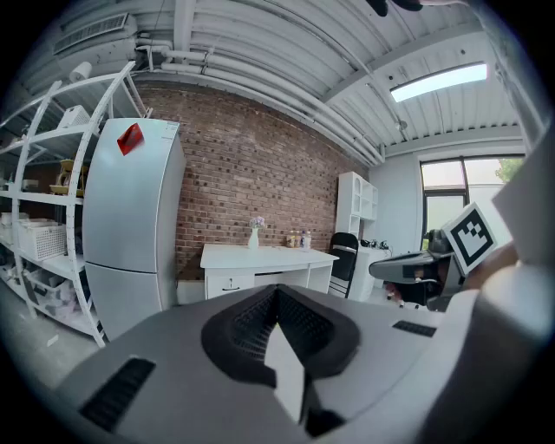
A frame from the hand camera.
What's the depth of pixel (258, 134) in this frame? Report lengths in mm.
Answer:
1380 mm.
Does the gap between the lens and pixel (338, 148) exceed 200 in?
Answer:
Nope.
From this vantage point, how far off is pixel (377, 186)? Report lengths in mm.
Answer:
2471 mm.
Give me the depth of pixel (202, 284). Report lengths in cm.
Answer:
114.0 cm.
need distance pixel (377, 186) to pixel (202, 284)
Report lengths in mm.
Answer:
3593 mm.
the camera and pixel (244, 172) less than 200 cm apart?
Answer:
Yep.
